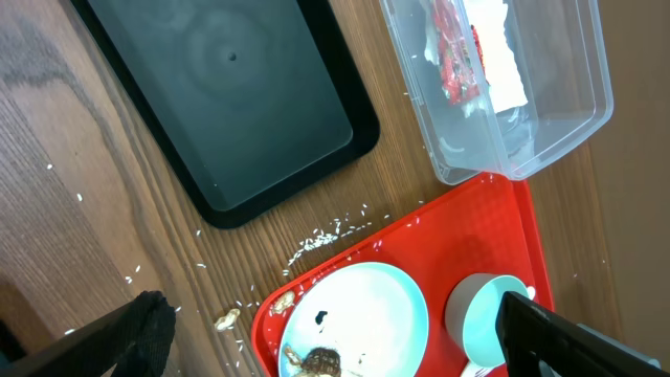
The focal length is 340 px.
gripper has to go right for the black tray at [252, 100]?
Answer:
nope
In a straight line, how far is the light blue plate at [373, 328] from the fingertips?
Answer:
32.6 centimeters in a straight line.
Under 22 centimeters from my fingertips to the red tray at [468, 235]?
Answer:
nope
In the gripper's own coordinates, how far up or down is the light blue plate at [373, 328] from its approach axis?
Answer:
Shift 24.5 centimeters down.
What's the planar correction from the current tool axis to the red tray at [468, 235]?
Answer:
Go 17.7 centimeters right and 18.1 centimeters down.
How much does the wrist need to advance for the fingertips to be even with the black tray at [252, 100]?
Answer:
About 25.8 centimeters.
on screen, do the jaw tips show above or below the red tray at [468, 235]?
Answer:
The jaw tips appear below the red tray at [468, 235] in the photo.
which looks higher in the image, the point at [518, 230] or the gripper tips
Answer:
In the image, the point at [518, 230] appears higher than the gripper tips.
